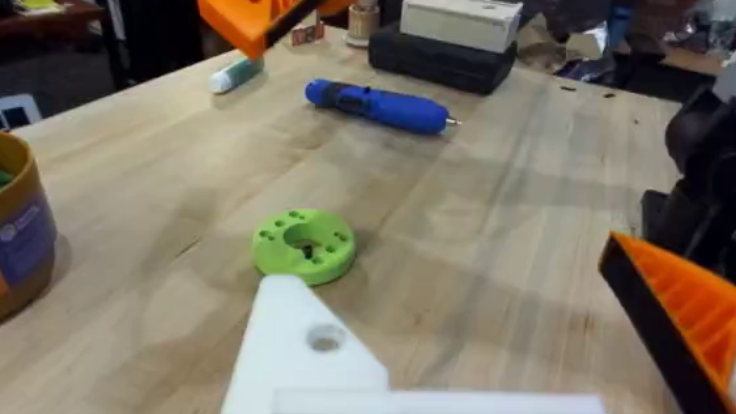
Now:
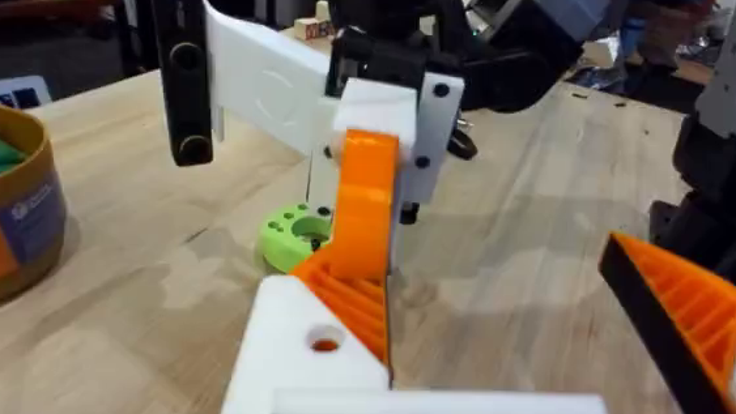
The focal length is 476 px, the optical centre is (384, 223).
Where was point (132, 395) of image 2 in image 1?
[129, 411]
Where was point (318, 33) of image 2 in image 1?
[304, 38]
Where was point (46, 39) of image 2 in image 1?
[34, 57]
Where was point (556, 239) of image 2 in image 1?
[549, 234]
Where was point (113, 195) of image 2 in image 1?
[103, 211]
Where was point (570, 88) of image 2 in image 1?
[559, 80]
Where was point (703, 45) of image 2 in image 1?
[691, 31]
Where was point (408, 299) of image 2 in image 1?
[404, 302]
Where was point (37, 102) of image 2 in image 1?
[27, 120]
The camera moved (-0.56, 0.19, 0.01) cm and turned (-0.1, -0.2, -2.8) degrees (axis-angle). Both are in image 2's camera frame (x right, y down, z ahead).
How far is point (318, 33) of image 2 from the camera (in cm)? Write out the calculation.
Match in image 1: (304, 38)
Lens distortion: small
Corrected for the turn = (304, 38) rotated by (0.1, 0.2, 2.8) degrees = (315, 33)
Disparity in x = 315 - 318 = -3 px, too small to triangulate
Depth by eye ~ 93.3 cm
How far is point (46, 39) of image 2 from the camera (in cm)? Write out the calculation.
Match in image 1: (34, 57)
Lens distortion: small
Corrected for the turn = (34, 57) rotated by (0.1, 0.2, 2.8) degrees = (45, 40)
Disparity in x = 45 - 46 = -1 px, too small to triangulate
Depth by eye ~ 307.9 cm
